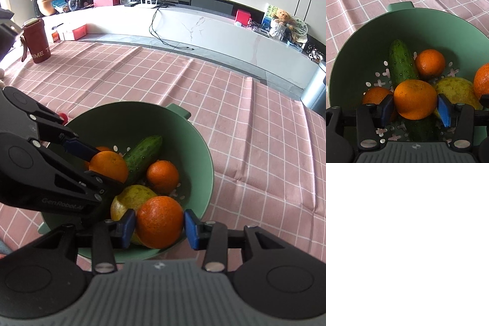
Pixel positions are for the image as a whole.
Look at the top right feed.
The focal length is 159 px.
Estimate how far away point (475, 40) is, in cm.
19.1
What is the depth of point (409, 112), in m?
0.13
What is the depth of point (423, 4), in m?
0.31
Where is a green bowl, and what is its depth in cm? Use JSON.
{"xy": [355, 54], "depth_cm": 17.0}
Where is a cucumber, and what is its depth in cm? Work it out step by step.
Position in the image: (401, 61)
Endpoints: (388, 66), (412, 58)
Span in pixels = sqrt((412 - 388)^2 + (66 - 58)^2) = 25 px
True span: about 3.2 cm
Depth = focal length * true span / span in pixels = 159 * 3.2 / 25 = 20.4 cm
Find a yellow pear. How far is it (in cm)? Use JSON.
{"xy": [457, 90], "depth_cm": 16.4}
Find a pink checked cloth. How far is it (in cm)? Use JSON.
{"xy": [329, 3], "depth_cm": 28.9}
